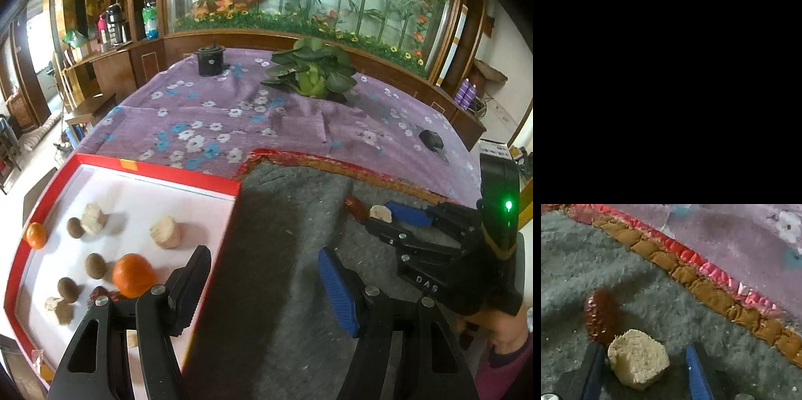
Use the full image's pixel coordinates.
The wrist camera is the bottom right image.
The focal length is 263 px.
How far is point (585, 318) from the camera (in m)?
0.131
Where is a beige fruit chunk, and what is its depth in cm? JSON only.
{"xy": [638, 359], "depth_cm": 11.4}
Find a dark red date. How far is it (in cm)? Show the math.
Location: (601, 314)
Endpoints: (584, 318), (619, 317)
Apparent size = √((619 - 584)² + (318 - 317)²) = 35 px
Physical size ≈ 1.8 cm
Depth = focal length × physical size / apparent size = 263 × 1.8 / 35 = 13.5 cm
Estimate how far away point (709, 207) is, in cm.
19.9
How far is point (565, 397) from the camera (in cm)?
7.9
